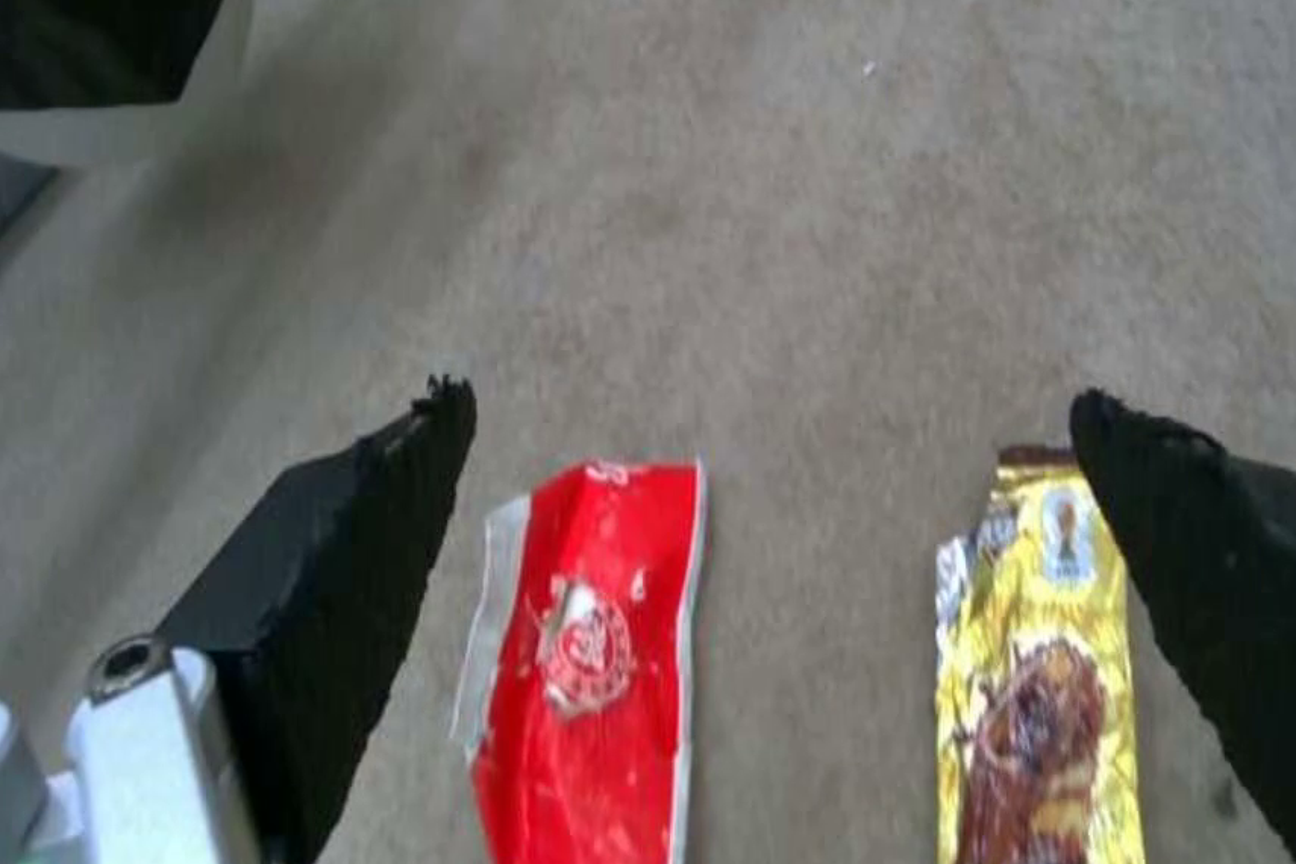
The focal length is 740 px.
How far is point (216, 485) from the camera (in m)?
0.456
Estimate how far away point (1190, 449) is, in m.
0.097
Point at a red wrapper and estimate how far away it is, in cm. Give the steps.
Position in the image: (594, 669)
Endpoints: (464, 666), (689, 680)
Size in the image = √((689 − 464)² + (680 − 666)²) = 225 px
Physical size ≈ 9.4 cm
Distance = focal length × physical size / size in the image = 740 × 9.4 / 225 = 30.9 cm
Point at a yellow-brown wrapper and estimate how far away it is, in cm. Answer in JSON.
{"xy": [1040, 684], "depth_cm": 29.1}
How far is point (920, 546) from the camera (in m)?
0.338
